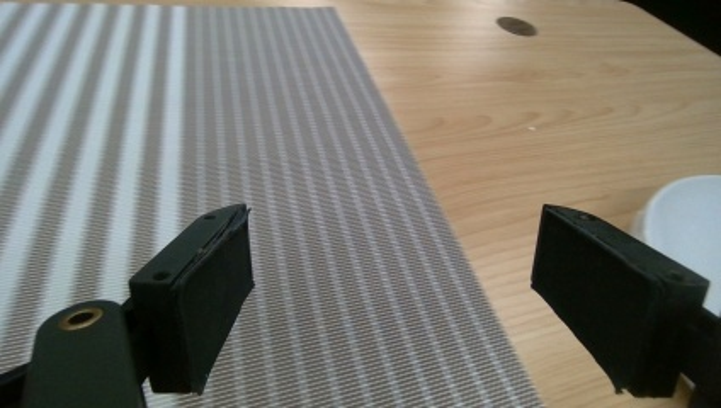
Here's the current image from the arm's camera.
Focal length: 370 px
Operator: Farther one, the surface at (56, 158) or the surface at (580, 221)?
[a] the surface at (56, 158)
[b] the surface at (580, 221)
Robot: a
Operator: In this picture, how far from the camera is the surface at (521, 284)?
[a] 67.6 cm
[b] 11.3 cm
[c] 20.5 cm
[d] 37.3 cm
Robot: c
Operator: Depth-wise, which is further back, the surface at (390, 89) or the surface at (420, 215)?
[a] the surface at (390, 89)
[b] the surface at (420, 215)
Robot: a
